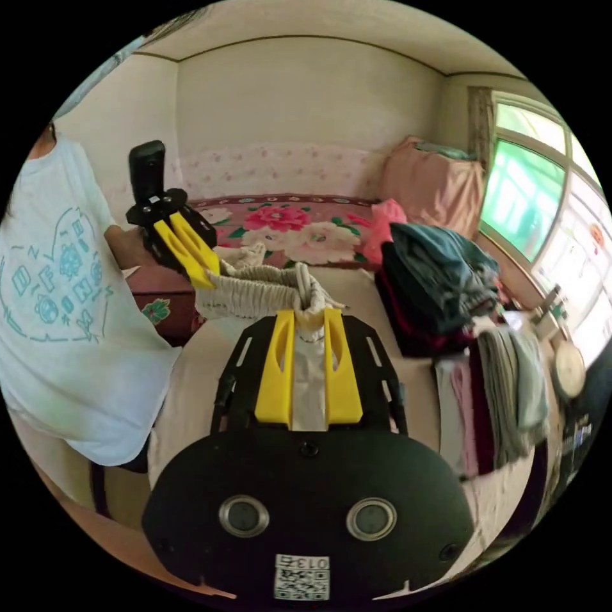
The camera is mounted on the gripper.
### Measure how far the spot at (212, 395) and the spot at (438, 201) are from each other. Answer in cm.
185

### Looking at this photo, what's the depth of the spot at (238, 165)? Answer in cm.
165

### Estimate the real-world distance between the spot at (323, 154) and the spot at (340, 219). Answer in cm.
97

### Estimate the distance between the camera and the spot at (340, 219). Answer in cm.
141

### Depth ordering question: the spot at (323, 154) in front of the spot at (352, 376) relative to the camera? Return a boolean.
false

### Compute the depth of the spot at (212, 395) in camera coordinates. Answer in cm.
37

